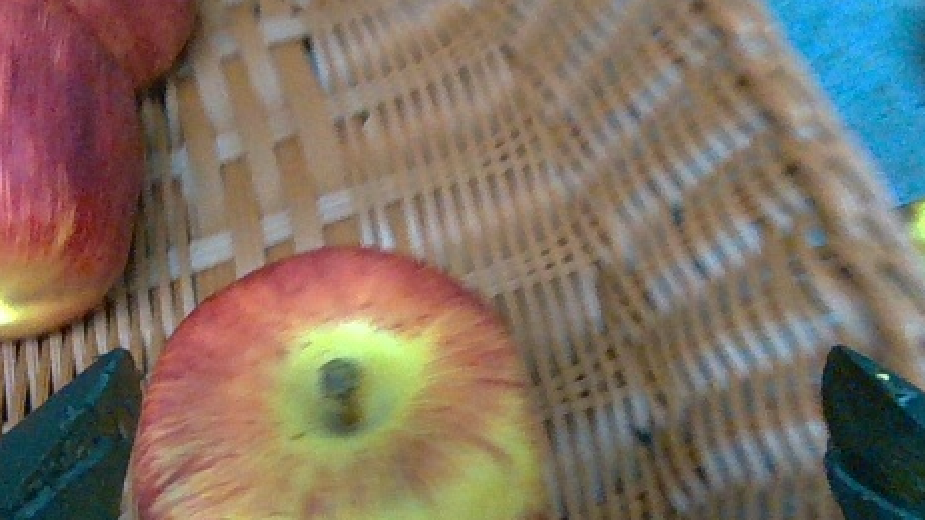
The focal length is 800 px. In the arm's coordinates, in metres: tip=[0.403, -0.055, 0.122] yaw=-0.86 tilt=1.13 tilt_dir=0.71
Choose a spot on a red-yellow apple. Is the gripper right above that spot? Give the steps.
Red-yellow apple: at (339, 463)
Where the gripper would land: (446, 429)
Gap right in the picture ~ -0.016 m
Gap up in the picture ~ -0.005 m
Picture right, in the arm's axes = (cos(yaw), sin(yaw)) = (cos(-0.86), sin(-0.86)) = (0.652, -0.758)
Picture up, in the arm's axes = (-sin(yaw), cos(yaw)) = (0.758, 0.652)
Move = gap right * picture right + gap up * picture up = -0.016 * (0.652, -0.758) + (-0.005) * (0.758, 0.652) = (-0.014, 0.009) m
Target = tip + move = (0.403, -0.055) + (-0.014, 0.009) = (0.389, -0.046) m
Distance to move = sqrt((-0.014)**2 + 0.009**2) = 0.017 m
Lined up (within 0.02 m)? 0.017 < 0.02, so yes
